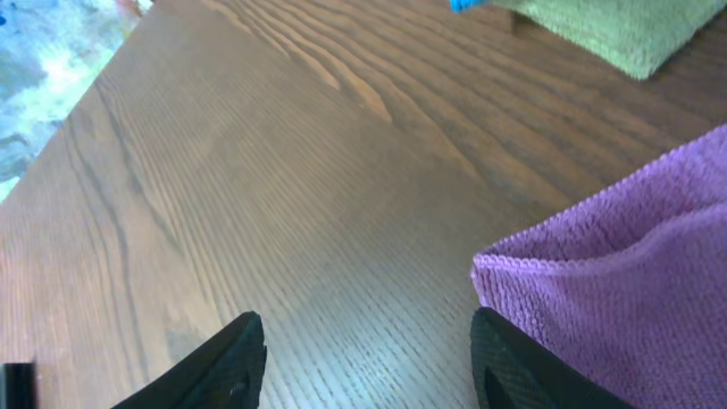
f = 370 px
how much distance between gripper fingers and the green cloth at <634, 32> Approximately 17 cm
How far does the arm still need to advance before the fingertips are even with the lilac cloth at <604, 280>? Approximately 3 cm
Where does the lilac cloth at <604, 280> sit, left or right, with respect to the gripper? Right
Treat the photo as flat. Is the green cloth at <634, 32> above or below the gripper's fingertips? Above
